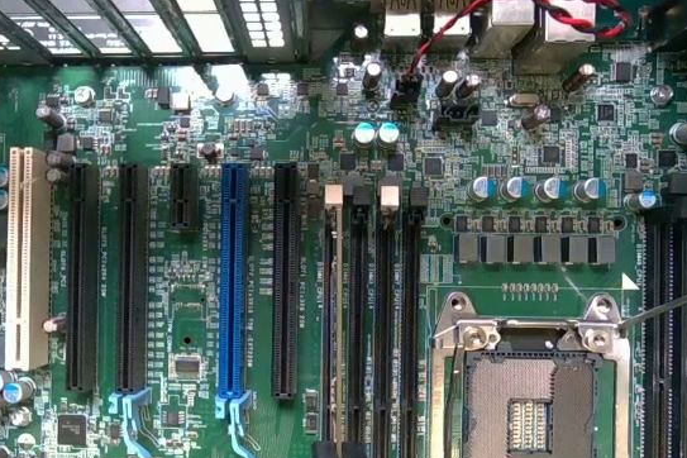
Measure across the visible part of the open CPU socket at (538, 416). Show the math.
Actual span ≈ 7.6 cm
Edges: (431, 414), (627, 418)
Span in pixels = √((627 − 431)² + (418 − 414)²) = 196 px
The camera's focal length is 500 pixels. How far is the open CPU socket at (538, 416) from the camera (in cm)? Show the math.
Depth = focal length × actual span ÷ span in pixels = 500 × 7.6 ÷ 196 = 19.4 cm
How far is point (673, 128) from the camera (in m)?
0.19
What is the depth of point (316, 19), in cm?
19.2
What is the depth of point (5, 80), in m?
0.20
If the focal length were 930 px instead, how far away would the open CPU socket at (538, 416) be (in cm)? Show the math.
Depth = focal length × actual span ÷ span in pixels = 930 × 7.6 ÷ 196 = 36.1 cm
